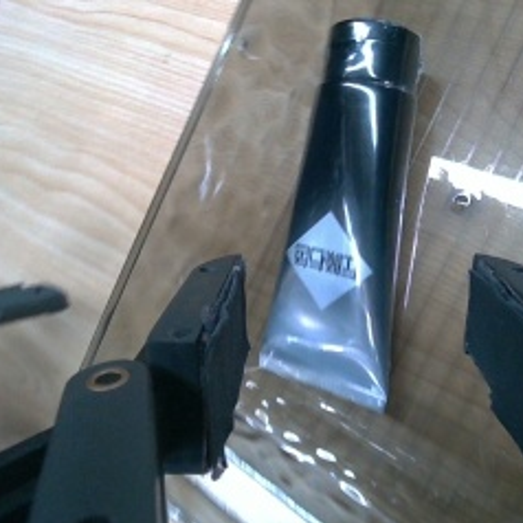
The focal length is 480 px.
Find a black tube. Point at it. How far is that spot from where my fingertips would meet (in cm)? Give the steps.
Where the fingertips would meet: pixel (353, 291), depth: about 11.2 cm
Black tube: pixel (348, 198), depth: about 18.0 cm
Forward = object depth - fingertip depth = 18.0 - 11.2 = 6.8 cm
Right of the fingertips: about 0.3 cm
Down from the fingertips: about -3.1 cm
Total distance = sqrt(forward^2 + right^2 + down^2) = sqrt(6.8^2 + 0.3^2 + (-3.1)^2) = 7.5 cm
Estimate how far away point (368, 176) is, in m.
0.18
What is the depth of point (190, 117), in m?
0.25
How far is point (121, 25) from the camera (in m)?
0.28
